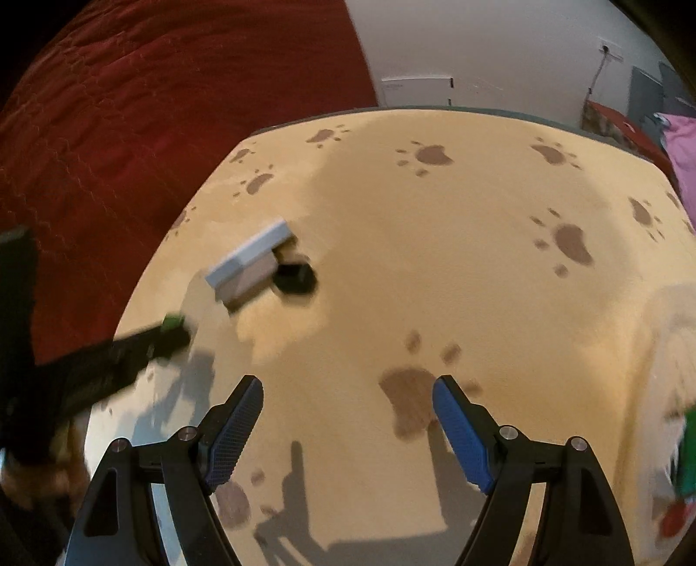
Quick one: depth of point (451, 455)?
roughly 13.0 cm

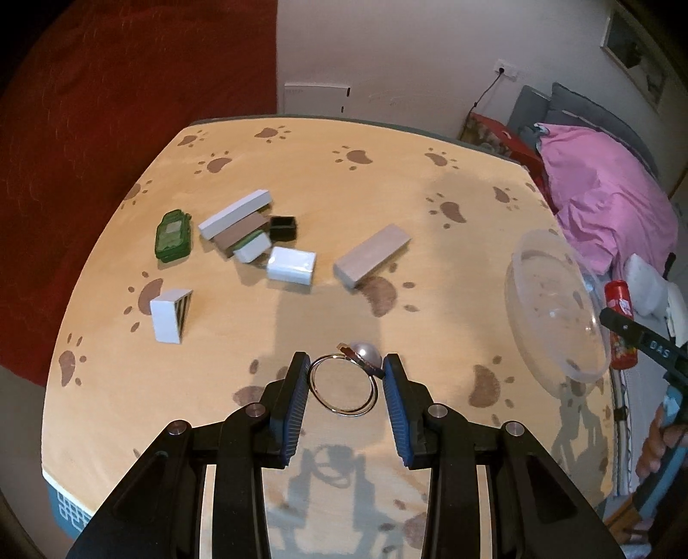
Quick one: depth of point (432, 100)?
roughly 126.2 cm

